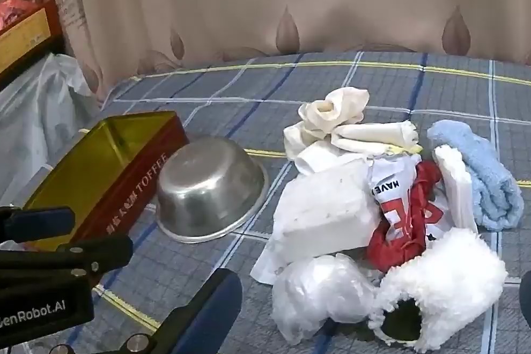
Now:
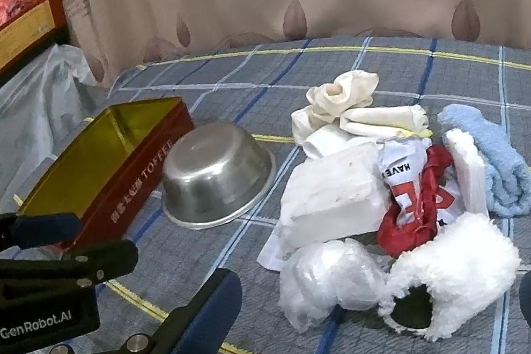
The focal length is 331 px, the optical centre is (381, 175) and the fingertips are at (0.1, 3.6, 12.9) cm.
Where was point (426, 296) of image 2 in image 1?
[415, 310]
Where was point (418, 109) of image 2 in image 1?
[407, 125]
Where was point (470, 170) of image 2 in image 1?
[458, 186]
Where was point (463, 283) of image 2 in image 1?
[450, 297]
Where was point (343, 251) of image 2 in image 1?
[333, 266]
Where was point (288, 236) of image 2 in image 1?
[280, 251]
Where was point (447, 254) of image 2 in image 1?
[434, 269]
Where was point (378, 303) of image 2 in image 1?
[368, 317]
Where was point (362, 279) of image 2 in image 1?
[352, 293]
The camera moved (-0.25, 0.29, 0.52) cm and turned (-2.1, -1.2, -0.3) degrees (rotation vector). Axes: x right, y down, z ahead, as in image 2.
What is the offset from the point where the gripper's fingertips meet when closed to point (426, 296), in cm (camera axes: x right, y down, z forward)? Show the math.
Match in image 1: (415, 310)
Lens distortion: small
Corrected for the turn = (415, 310) rotated by (2.1, 1.2, 0.3) degrees = (421, 297)
Parallax in x = 421 − 426 = -5 px, too small to triangulate
Estimated depth ≈ 16.9 cm
Right of the camera ≈ 2.4 cm
Down from the camera ≈ 6.5 cm
Offset = (right, down, depth) − fingertips = (2.4, 6.5, 16.9) − (0.1, 3.6, 12.9) = (2.3, 2.9, 4.0) cm
Would closing now pinch that exact spot? no
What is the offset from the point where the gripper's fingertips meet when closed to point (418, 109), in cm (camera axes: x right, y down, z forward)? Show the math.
Match in image 1: (407, 125)
Lens distortion: small
Corrected for the turn = (407, 125) rotated by (2.1, 1.2, 0.3) degrees = (414, 113)
Parallax in x = 414 − 418 = -4 px, too small to triangulate
Estimated depth ≈ 30.6 cm
Right of the camera = (x − centre x) × depth / focal length = (418 − 381) × 30.6 / 331 = 3.4 cm
Down from the camera = (y − centre y) × depth / focal length = (109 − 175) × 30.6 / 331 = -6.1 cm
Offset = (right, down, depth) − fingertips = (3.4, -6.1, 30.6) − (0.1, 3.6, 12.9) = (3.3, -9.7, 17.7) cm
Would closing now pinch that exact spot? no
